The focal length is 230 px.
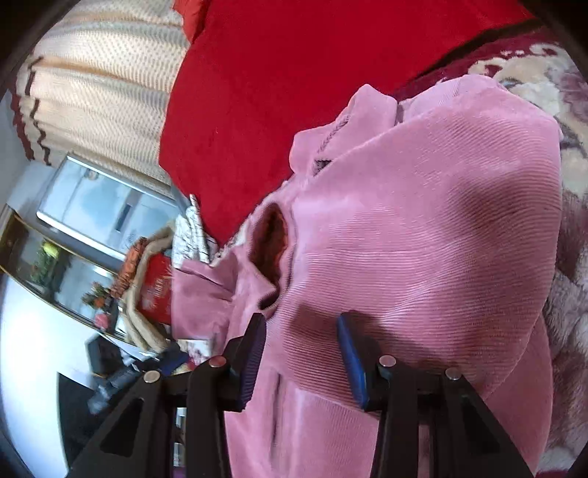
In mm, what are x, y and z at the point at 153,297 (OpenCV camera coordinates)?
(-634, 170, 832)

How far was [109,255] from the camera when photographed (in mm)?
1039

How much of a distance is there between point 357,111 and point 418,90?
0.119m

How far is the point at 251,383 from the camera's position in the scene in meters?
0.083

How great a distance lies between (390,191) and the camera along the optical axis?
0.434ft

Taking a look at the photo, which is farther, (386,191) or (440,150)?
(386,191)

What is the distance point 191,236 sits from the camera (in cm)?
84.0

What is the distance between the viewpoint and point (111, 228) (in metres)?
1.045

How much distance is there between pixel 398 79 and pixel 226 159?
487 mm

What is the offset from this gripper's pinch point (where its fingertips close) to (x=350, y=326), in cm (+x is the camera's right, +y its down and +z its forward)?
(2.5, -0.3, -2.4)

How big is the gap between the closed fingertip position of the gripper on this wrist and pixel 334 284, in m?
0.034

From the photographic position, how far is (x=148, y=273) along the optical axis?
83.2 centimetres

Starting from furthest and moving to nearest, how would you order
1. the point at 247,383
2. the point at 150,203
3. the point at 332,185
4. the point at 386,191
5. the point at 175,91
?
1. the point at 150,203
2. the point at 175,91
3. the point at 332,185
4. the point at 386,191
5. the point at 247,383

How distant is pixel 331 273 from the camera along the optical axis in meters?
0.149

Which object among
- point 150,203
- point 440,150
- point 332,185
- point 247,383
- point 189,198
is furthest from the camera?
point 150,203

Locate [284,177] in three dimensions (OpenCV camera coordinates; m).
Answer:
(-0.029, -0.179, 0.477)

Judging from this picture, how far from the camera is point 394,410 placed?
0.178ft

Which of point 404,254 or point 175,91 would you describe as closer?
point 404,254

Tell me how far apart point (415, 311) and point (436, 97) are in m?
0.167

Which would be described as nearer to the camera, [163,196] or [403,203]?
[403,203]

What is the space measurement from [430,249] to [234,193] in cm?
61.4

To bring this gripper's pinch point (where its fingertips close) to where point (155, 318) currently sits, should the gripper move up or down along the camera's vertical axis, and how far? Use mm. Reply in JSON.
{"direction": "down", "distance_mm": 226}

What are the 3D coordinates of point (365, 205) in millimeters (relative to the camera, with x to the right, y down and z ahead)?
(46, -37, 148)

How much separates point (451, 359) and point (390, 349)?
3.2 centimetres

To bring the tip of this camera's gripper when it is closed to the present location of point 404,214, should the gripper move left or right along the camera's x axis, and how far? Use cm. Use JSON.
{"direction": "right", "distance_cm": 6.2}

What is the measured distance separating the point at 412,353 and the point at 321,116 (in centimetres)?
39.2

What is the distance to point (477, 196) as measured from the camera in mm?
81
